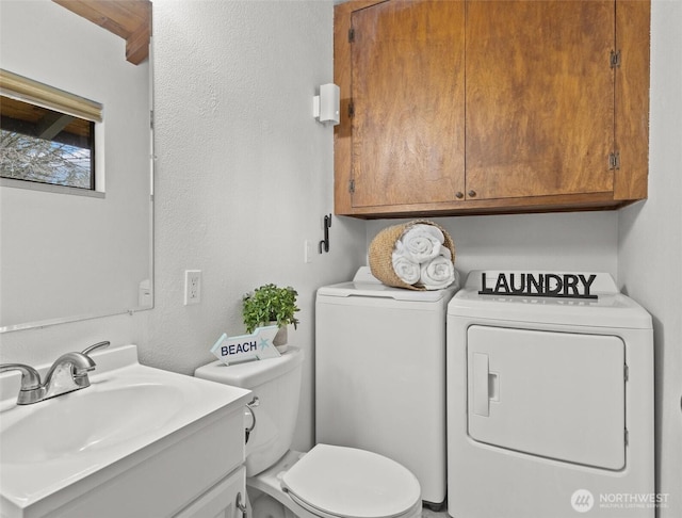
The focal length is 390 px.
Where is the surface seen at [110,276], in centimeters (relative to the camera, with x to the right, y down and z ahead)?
(-65, 5, 109)

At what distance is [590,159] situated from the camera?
5.49 feet

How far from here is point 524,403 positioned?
5.03ft

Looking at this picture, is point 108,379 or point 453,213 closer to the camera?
point 108,379

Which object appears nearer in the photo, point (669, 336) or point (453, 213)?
point (669, 336)

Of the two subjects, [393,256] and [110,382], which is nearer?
[110,382]

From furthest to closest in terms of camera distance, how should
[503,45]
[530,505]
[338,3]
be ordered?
1. [338,3]
2. [503,45]
3. [530,505]

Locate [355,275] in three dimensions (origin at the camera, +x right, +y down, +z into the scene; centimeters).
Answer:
(9, 10, 240)

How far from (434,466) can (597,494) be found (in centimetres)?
60

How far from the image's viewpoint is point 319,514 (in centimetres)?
116

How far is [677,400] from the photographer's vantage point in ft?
3.91

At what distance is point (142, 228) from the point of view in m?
1.16

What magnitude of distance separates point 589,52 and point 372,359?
5.36 feet

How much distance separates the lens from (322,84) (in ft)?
6.84

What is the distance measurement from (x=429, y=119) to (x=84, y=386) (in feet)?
5.87

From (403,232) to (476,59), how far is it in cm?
90

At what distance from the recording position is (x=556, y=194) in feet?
5.72

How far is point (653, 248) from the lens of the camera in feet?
4.58

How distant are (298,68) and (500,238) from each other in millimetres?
1415

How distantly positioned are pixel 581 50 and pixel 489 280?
114 cm

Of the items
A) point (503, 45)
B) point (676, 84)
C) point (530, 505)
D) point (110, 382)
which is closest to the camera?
point (110, 382)

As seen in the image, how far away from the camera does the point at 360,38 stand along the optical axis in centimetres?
213

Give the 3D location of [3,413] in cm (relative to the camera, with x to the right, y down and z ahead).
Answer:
(-71, 32, 82)
